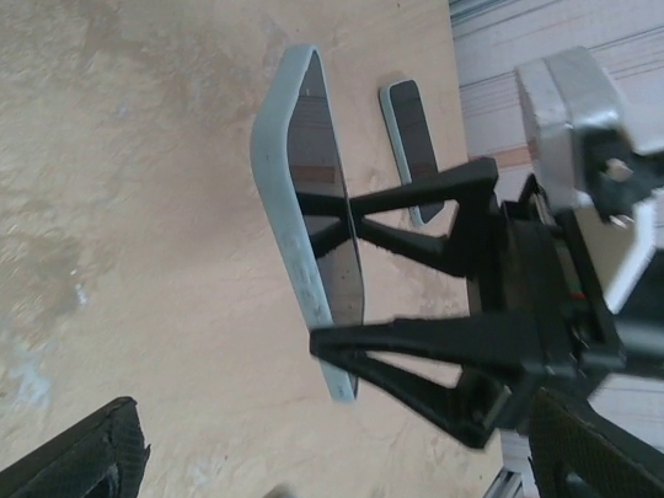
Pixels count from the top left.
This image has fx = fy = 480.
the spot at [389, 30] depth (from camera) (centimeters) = 50
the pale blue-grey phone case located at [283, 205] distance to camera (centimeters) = 14
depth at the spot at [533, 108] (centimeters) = 14
